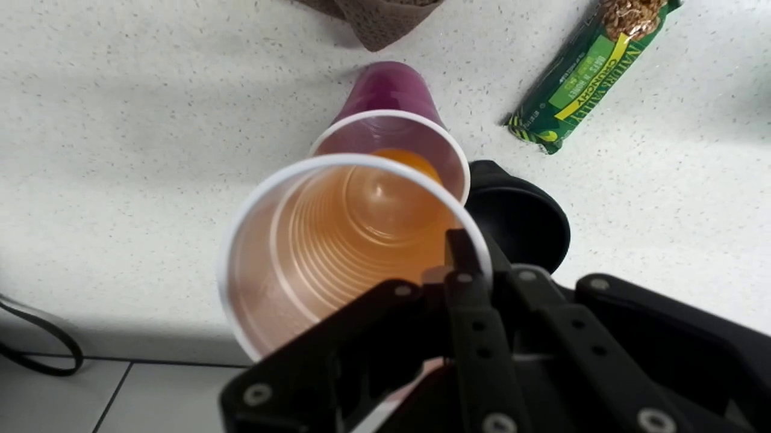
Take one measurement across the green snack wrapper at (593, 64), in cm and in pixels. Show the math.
True size: about 4.2 cm
Edge pixels: (568, 42), (614, 82)
Size in pixels = sqrt((614 - 568)^2 + (82 - 42)^2) = 61 px
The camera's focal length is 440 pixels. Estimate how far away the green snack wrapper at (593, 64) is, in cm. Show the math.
Distance from the camera = focal length * true size / size in pixels = 440 * 4.2 / 61 = 30.3 cm
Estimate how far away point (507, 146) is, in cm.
36.3
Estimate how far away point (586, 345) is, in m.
0.093
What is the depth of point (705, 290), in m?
0.453
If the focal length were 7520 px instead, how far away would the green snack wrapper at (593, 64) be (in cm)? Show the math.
Distance from the camera = focal length * true size / size in pixels = 7520 * 4.2 / 61 = 517.8 cm
